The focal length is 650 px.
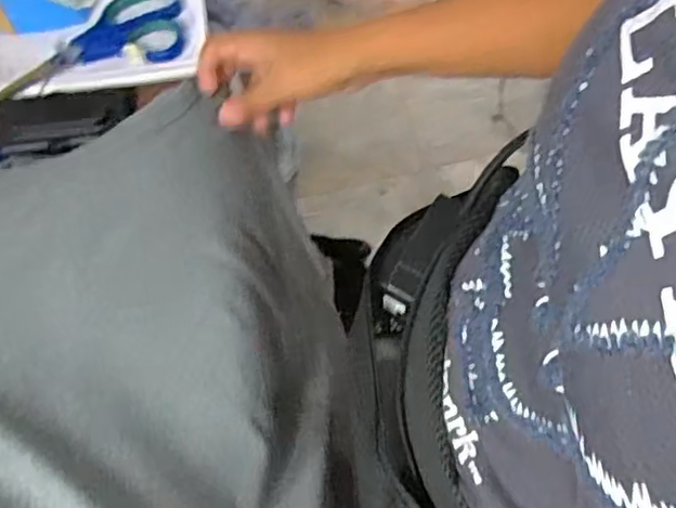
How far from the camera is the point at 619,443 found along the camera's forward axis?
185 millimetres

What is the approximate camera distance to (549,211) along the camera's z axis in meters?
0.23

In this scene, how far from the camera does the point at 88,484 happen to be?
1.262ft

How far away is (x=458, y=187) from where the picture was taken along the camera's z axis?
150.2cm

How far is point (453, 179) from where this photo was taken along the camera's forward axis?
1493 millimetres

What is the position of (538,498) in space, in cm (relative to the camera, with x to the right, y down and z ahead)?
(8.5, 10.4, 26.4)

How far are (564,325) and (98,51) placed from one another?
47.9 centimetres

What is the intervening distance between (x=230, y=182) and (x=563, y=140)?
0.33 meters

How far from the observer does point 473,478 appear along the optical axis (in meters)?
0.29

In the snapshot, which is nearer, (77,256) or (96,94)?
(77,256)

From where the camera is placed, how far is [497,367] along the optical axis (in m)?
0.29

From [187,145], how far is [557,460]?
362 millimetres

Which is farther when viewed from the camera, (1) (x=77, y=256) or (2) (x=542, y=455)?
(1) (x=77, y=256)

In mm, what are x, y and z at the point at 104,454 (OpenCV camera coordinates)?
(-148, 129, 412)

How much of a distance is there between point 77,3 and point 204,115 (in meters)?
0.15

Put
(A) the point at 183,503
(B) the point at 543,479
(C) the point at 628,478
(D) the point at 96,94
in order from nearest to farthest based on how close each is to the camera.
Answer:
1. (C) the point at 628,478
2. (B) the point at 543,479
3. (A) the point at 183,503
4. (D) the point at 96,94

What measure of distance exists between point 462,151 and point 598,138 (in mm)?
1311

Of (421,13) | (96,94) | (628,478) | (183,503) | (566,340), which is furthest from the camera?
(96,94)

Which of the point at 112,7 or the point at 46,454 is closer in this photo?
the point at 46,454

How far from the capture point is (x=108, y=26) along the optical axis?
0.57 m

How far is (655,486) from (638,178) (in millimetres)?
88

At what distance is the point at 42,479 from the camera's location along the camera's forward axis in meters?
0.38

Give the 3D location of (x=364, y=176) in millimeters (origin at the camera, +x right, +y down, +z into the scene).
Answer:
(62, -170, 1474)
